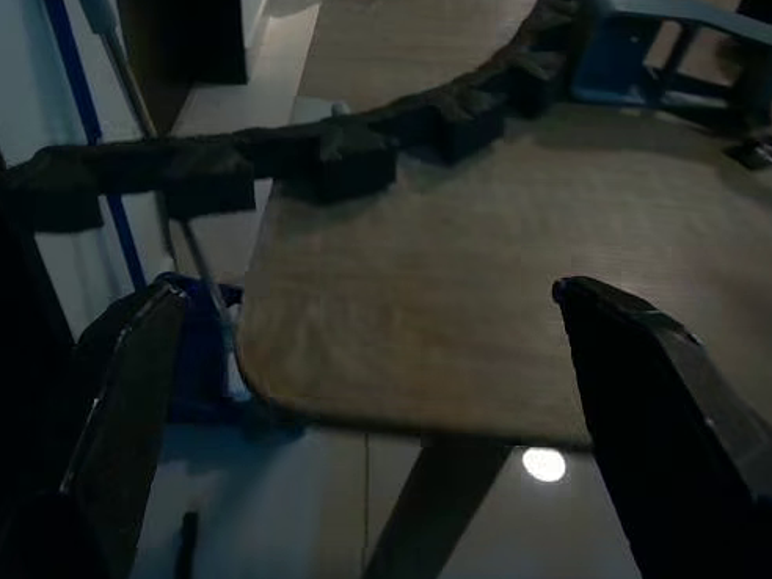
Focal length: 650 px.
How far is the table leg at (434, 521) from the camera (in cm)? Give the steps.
Actual size ~ 4.3 cm
Opposite edges: (398, 503), (460, 534)
Apparent size = sqrt((460 - 398)**2 + (534 - 503)**2) = 69 px
Distance = focal length * actual size / apparent size = 650 * 4.3 / 69 = 40.5 cm
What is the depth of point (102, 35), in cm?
69.2
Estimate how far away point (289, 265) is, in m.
0.23
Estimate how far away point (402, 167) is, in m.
0.28
